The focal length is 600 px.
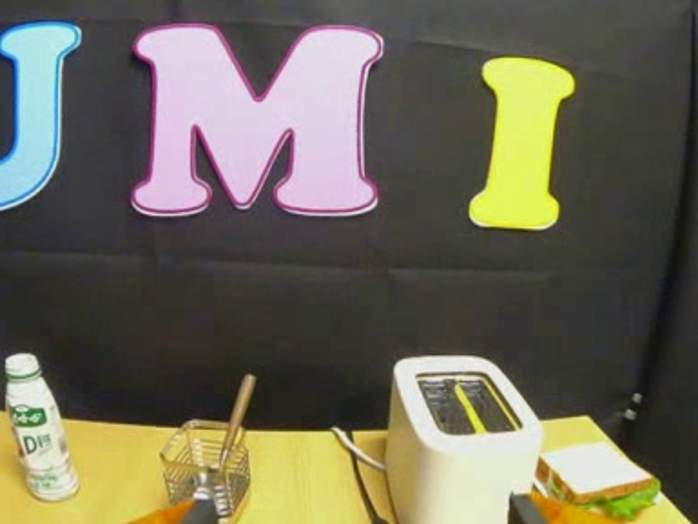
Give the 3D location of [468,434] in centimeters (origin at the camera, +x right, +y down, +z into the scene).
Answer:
(11.4, 18.8, 52.9)

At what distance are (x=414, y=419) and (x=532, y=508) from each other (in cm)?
44.2

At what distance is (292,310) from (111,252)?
0.309 meters

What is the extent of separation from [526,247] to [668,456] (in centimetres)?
58.7

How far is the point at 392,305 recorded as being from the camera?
95.1 cm

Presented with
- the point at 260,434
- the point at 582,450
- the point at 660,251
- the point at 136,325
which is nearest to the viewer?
the point at 582,450

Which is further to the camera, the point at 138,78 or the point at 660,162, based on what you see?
the point at 660,162

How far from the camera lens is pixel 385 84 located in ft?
2.873

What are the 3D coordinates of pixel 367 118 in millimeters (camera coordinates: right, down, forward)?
(28, -253, 884)

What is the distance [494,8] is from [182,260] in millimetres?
699

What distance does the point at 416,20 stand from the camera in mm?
862

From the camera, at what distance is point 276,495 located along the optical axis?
2.147ft

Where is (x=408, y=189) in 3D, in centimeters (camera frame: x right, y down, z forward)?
(9.5, -13.0, 91.5)

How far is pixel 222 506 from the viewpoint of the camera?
58.1 centimetres

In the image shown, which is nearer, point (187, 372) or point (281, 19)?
point (281, 19)

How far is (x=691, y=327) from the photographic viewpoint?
0.978 meters

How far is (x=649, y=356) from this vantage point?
1.069 meters

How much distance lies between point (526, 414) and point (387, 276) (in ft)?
1.406

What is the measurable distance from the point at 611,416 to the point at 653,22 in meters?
0.903

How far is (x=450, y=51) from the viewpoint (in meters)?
0.881

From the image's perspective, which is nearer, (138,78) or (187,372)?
(138,78)

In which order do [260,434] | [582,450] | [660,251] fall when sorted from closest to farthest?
[582,450] → [260,434] → [660,251]

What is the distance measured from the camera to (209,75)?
0.828 m
